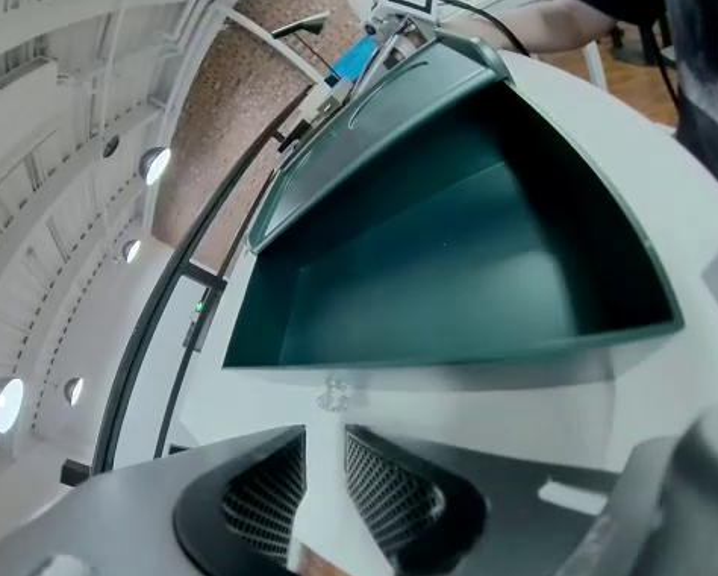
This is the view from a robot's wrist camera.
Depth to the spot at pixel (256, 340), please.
19.7 cm
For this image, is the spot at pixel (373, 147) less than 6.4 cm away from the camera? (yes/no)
No
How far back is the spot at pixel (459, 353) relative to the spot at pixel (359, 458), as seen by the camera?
2.1 cm
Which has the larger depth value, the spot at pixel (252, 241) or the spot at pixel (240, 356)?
The spot at pixel (252, 241)
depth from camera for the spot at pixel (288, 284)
24.2 cm
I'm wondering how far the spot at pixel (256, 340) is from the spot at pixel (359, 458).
14.9 cm
